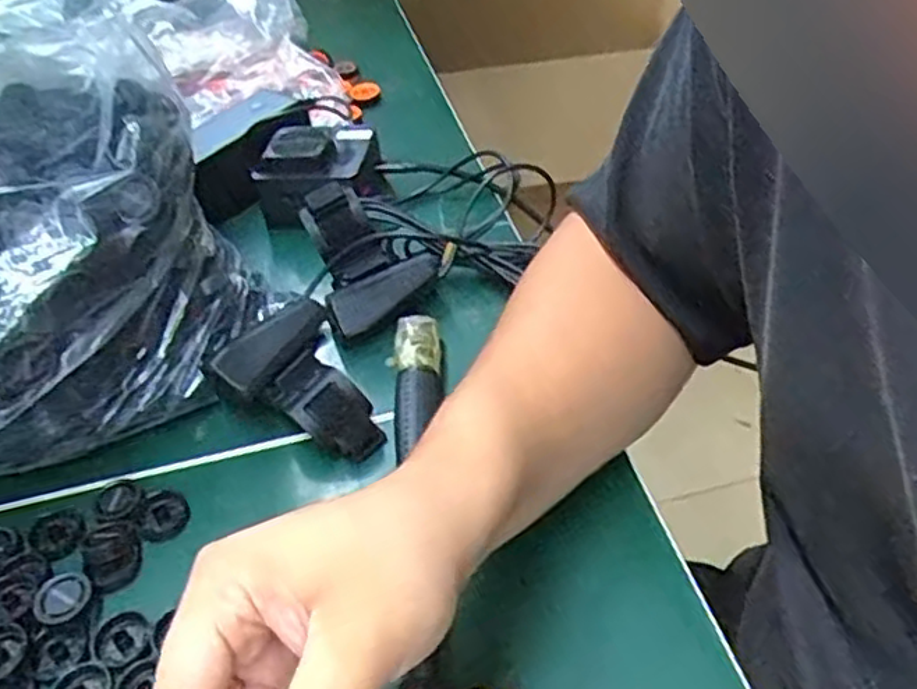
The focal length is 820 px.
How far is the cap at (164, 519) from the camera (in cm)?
40.5
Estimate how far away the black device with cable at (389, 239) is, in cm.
53.4
